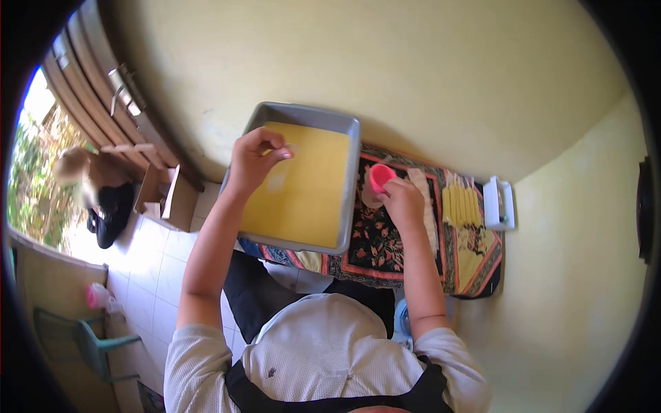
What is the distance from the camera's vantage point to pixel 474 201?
2.233 ft

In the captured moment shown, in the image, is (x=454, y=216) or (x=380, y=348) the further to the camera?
(x=454, y=216)

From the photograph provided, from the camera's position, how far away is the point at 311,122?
590mm

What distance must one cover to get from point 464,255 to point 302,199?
22.97 inches

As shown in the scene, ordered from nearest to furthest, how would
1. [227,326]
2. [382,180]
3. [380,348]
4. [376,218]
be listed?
1. [380,348]
2. [382,180]
3. [376,218]
4. [227,326]

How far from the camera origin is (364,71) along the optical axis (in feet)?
2.04

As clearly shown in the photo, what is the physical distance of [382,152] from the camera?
0.69 meters

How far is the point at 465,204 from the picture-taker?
668 millimetres

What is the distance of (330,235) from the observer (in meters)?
0.52

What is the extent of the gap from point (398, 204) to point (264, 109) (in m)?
0.45

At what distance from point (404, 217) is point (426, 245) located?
0.09 m

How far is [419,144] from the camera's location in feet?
2.22

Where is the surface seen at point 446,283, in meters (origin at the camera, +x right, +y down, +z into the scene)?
(0.370, 0.242, 0.580)

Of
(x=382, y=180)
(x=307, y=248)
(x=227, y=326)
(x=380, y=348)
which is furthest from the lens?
(x=227, y=326)

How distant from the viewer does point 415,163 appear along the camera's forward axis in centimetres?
70.6

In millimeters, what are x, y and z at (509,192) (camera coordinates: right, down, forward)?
(748, -68, 657)

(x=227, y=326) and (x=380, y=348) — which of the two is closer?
(x=380, y=348)

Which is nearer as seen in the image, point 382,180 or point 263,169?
point 263,169

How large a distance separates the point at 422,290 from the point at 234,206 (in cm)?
43.8

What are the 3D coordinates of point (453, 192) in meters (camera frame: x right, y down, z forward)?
(0.437, -0.060, 0.670)

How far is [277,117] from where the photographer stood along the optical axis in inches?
22.91

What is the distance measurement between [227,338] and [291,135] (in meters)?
1.14

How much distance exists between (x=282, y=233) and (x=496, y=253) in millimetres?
818
